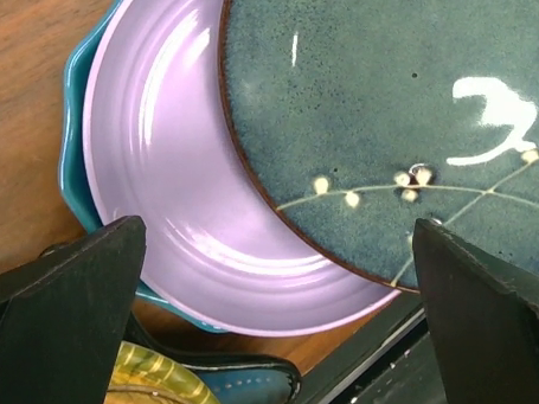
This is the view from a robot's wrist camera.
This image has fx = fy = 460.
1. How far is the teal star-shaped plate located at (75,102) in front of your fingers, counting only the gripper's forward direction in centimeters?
about 6.1 cm
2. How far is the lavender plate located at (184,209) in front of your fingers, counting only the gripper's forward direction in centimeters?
about 4.6 cm
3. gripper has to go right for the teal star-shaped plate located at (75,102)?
no
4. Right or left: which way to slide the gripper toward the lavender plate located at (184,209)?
left
